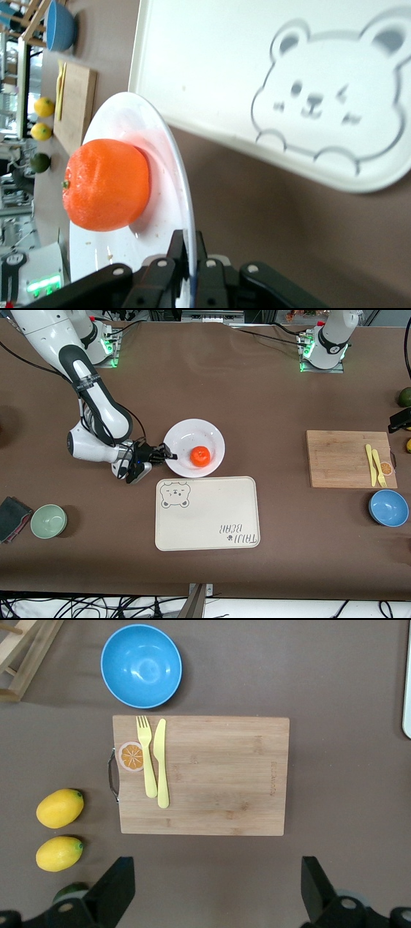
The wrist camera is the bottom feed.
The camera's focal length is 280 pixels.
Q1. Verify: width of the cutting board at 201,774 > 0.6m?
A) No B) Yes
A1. A

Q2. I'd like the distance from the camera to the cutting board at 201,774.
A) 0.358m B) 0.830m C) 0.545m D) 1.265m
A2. C

